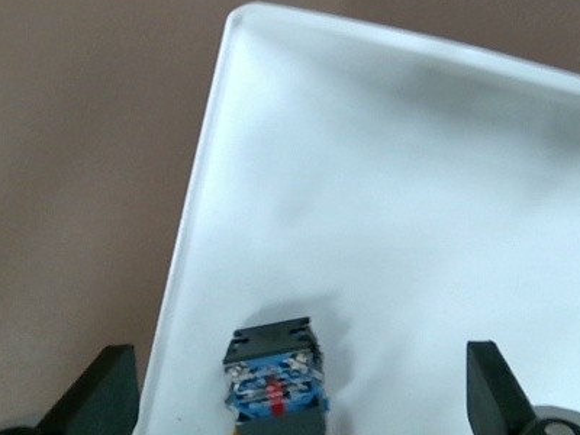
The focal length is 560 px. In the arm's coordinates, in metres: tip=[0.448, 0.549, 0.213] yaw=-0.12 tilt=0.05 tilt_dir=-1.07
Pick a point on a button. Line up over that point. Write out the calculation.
Button: at (274, 383)
Where the gripper would land: (307, 242)
Offset right in the picture: about -0.014 m
Offset up in the picture: about -0.046 m
Picture right, in the arm's axes = (cos(yaw), sin(yaw)) = (cos(-0.12), sin(-0.12)) = (0.993, -0.120)
Picture up, in the arm's axes = (-sin(yaw), cos(yaw)) = (0.120, 0.993)
Move = offset right * picture right + offset up * picture up = -0.014 * (0.993, -0.120) + (-0.046) * (0.120, 0.993) = (-0.019, -0.044) m
New position = tip + move = (0.448, 0.549) + (-0.019, -0.044) = (0.429, 0.505) m
Distance to move = sqrt((-0.019)^2 + (-0.044)^2) = 0.048 m
Lined up before moving (within 0.02 m)? 0.048 >= 0.02, so no
